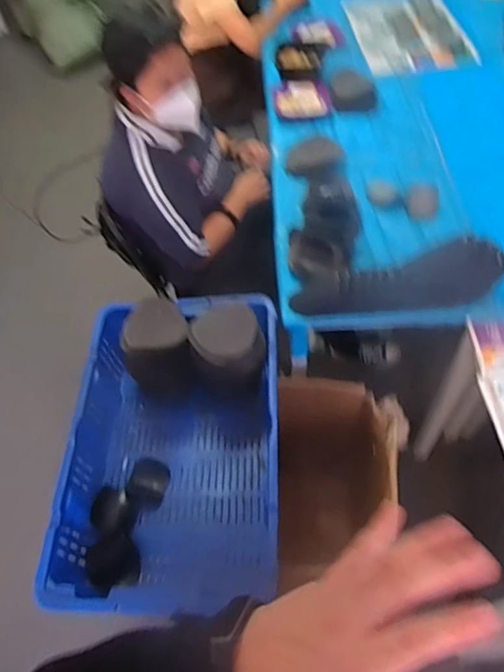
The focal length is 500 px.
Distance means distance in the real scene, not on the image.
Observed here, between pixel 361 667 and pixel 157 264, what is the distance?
1.353 metres

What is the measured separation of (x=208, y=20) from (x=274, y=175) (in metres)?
1.002

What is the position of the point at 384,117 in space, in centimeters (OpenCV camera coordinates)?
(43.9, -72.2, 163.7)

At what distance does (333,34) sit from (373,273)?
1.358 meters

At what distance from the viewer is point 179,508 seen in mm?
1108

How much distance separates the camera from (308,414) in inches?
52.10

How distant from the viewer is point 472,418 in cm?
162.6

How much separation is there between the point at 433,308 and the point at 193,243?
0.657 meters

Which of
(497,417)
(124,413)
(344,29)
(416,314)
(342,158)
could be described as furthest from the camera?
(344,29)

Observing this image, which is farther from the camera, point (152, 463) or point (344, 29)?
point (344, 29)

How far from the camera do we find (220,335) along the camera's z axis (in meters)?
1.108

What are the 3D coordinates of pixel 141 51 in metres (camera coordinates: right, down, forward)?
(-0.262, -0.676, 1.178)

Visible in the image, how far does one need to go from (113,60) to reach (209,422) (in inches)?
36.85

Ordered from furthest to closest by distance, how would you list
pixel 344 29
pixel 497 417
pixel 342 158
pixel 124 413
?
pixel 344 29 > pixel 342 158 > pixel 124 413 > pixel 497 417

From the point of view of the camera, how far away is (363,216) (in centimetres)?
135.6

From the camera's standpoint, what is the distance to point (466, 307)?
1.138m

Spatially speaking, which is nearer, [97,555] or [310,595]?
[310,595]

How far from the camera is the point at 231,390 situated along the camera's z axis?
4.061 ft

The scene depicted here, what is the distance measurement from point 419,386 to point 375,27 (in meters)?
1.458

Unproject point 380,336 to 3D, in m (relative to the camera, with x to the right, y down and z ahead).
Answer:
(0.527, 0.001, 2.024)

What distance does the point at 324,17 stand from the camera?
6.991ft

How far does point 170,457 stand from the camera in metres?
1.196

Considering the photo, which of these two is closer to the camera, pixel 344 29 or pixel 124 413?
pixel 124 413
